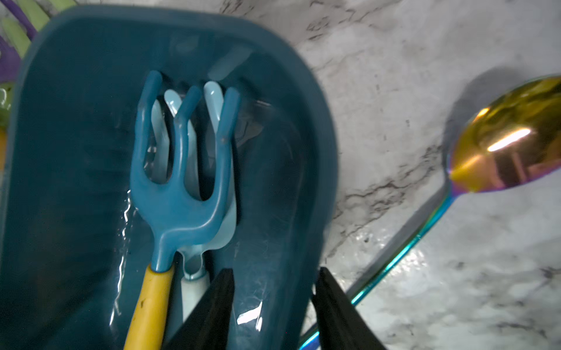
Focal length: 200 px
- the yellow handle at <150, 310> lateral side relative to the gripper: left
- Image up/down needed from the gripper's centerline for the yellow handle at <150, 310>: down
